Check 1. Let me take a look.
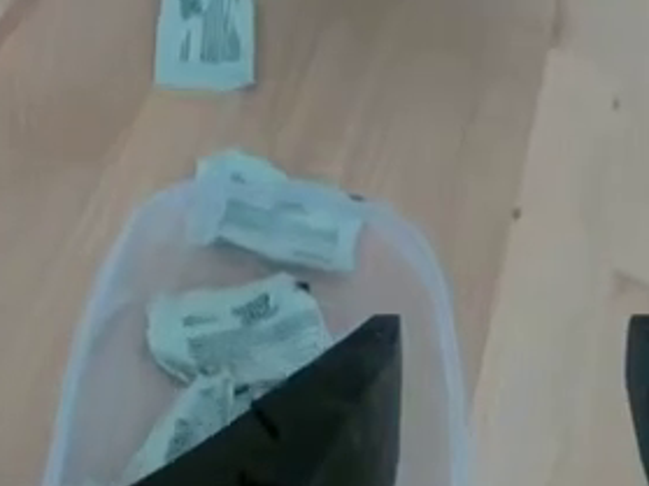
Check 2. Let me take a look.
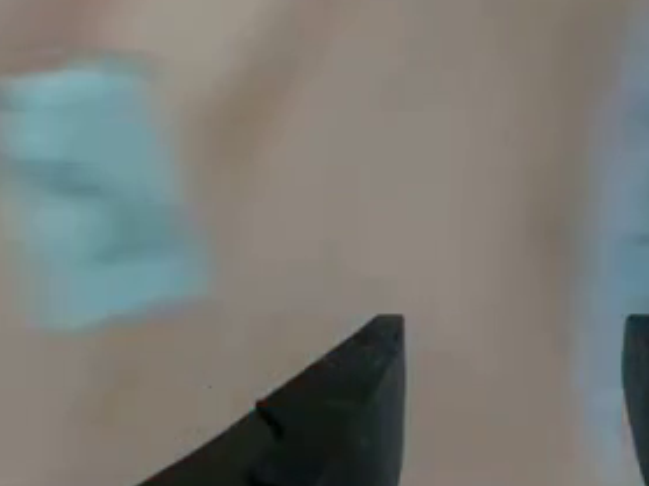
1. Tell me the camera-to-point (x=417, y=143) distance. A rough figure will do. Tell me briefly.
8 in, roughly.
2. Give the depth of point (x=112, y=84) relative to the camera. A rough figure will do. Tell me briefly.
It's about 8 in away.
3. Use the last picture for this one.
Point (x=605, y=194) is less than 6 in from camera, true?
no
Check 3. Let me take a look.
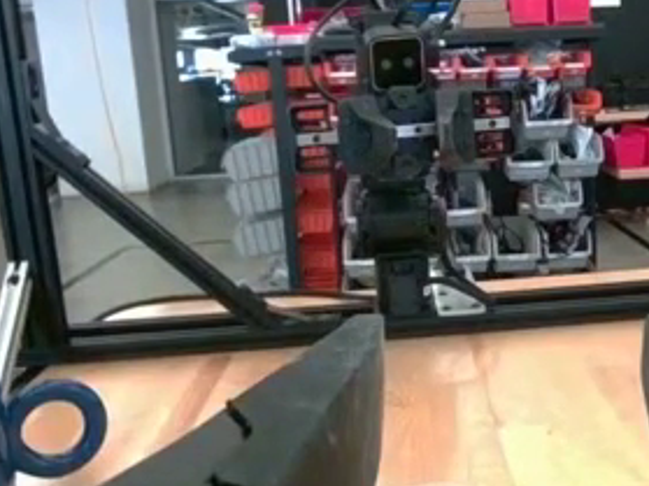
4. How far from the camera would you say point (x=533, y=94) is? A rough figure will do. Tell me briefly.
The depth is 85 in.
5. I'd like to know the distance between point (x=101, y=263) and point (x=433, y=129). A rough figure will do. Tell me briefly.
roughly 148 in
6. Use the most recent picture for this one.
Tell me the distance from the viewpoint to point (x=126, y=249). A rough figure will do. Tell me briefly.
Its depth is about 173 in.
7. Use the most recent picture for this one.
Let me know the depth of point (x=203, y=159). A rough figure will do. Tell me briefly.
Looks like 226 in.
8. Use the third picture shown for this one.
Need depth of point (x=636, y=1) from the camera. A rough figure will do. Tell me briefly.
I'd say 168 in.
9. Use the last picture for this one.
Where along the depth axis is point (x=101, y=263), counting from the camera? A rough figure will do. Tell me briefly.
The depth is 164 in.
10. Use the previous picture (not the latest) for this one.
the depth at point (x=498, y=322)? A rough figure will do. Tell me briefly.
The depth is 7 in.
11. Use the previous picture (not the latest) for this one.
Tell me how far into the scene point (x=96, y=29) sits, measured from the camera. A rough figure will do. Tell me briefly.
8 in, roughly.
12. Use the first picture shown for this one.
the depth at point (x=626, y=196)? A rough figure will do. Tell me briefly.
Its depth is about 12 in.
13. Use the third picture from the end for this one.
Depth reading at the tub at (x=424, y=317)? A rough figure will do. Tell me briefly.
Somewhere near 10 in.
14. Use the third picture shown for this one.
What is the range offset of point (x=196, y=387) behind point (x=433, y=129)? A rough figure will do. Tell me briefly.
My estimate is 4 in.
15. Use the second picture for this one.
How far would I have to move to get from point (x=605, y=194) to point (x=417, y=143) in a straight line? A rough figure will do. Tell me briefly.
Close to 2 in.
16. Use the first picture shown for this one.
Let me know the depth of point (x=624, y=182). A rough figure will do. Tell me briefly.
I'd say 12 in.
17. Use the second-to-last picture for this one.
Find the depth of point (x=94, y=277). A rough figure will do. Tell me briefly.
I'd say 7 in.
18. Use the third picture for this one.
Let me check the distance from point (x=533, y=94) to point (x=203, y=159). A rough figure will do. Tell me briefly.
About 153 in.
